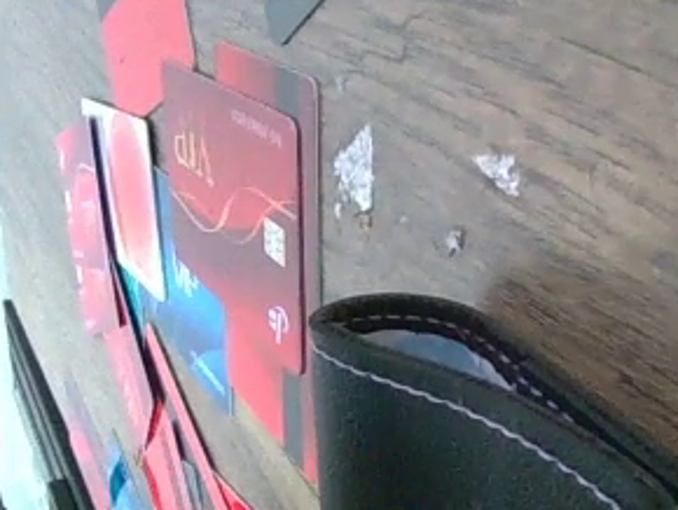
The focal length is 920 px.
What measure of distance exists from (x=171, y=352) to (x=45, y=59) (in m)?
0.172

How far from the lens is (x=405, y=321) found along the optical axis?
12.6 centimetres

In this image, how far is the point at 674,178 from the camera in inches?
3.54

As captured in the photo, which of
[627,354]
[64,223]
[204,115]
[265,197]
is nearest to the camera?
[627,354]

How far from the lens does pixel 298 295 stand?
186 millimetres

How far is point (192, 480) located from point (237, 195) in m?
0.114

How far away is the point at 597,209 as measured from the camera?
102 mm

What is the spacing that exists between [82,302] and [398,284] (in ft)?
0.920

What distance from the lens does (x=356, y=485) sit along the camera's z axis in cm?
12.1

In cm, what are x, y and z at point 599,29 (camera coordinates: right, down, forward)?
(2.8, -2.5, 9.7)

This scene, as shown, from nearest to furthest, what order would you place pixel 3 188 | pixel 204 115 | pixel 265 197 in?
1. pixel 265 197
2. pixel 204 115
3. pixel 3 188

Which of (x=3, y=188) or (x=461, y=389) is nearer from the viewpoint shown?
(x=461, y=389)

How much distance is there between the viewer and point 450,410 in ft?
0.337

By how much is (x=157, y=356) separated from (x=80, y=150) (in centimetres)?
9.5

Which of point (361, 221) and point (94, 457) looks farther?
point (94, 457)

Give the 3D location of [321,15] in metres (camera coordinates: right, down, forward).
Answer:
(-0.003, -0.041, 0.160)

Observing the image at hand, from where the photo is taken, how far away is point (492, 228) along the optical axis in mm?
122

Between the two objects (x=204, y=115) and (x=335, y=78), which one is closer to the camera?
(x=335, y=78)

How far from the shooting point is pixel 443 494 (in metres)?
0.106

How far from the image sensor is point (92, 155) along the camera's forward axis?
337mm

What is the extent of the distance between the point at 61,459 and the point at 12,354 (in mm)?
213

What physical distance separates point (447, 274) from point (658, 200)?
46mm

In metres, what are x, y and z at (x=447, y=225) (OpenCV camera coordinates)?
(0.016, -0.004, 0.132)
